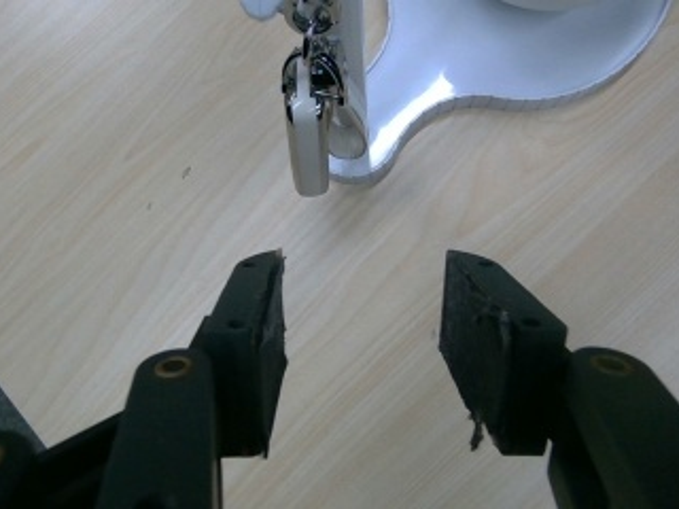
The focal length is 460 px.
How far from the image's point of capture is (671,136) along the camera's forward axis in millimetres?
276

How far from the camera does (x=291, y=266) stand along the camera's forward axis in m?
0.292

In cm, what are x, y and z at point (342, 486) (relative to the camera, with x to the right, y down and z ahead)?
(0.2, 14.1, 27.8)

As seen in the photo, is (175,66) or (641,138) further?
(175,66)

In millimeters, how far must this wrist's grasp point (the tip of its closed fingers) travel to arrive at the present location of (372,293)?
173

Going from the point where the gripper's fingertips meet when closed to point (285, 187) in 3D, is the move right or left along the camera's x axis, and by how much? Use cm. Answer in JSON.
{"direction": "left", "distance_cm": 4.1}

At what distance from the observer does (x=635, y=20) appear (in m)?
0.270

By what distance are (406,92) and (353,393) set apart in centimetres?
18.6

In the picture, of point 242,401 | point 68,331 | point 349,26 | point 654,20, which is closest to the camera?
point 242,401

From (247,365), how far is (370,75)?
0.252 m

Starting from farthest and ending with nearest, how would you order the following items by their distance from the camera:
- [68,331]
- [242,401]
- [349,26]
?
[68,331], [349,26], [242,401]

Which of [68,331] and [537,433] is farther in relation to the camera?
[68,331]

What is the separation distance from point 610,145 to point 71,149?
0.350 metres

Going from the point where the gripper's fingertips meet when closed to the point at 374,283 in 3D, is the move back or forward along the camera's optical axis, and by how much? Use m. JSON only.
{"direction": "forward", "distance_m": 0.172}

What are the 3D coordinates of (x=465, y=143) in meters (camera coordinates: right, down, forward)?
(0.078, -0.069, 0.287)

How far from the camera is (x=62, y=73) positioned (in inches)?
12.52

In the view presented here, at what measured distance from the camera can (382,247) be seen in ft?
0.943

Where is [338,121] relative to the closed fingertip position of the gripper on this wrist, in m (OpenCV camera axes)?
(-0.007, -0.073, 0.113)

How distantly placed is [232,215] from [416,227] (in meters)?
0.118

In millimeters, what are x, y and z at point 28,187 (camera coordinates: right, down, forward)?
(-217, -47, 313)

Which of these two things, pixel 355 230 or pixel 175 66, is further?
pixel 175 66

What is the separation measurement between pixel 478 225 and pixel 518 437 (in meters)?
0.218

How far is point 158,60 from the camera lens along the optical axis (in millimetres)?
312

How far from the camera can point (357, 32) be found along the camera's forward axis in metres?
0.178

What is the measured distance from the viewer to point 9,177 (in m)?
0.315

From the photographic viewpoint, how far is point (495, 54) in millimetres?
277

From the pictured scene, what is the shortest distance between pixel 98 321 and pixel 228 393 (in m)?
0.272
